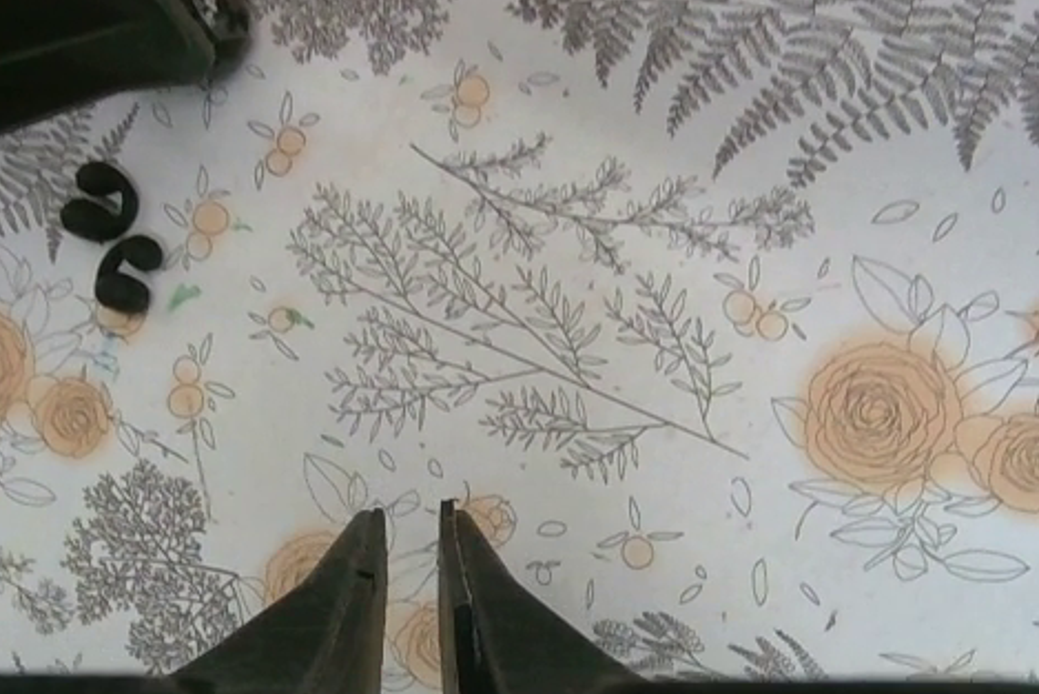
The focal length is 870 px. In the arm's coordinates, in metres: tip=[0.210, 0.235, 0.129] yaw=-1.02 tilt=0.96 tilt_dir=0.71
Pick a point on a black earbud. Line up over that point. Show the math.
Black earbud: pixel (96, 218)
Going straight down, the gripper lands at: (505, 508)
Gap right in the picture ≈ -0.132 m
Gap up in the picture ≈ 0.094 m
Picture right, in the arm's axes = (cos(yaw), sin(yaw)) = (cos(-1.02), sin(-1.02)) = (0.523, -0.852)
Picture up, in the arm's axes = (-sin(yaw), cos(yaw)) = (0.852, 0.523)
Move = gap right × picture right + gap up × picture up = -0.132 × (0.523, -0.852) + 0.094 × (0.852, 0.523) = (0.011, 0.162) m
Goal = tip + move = (0.210, 0.235) + (0.011, 0.162) = (0.221, 0.397) m
Length of the move = √(0.011² + 0.162²) = 0.162 m
Lined up before moving (within 0.02 m)? 0.162 ≥ 0.02, so no
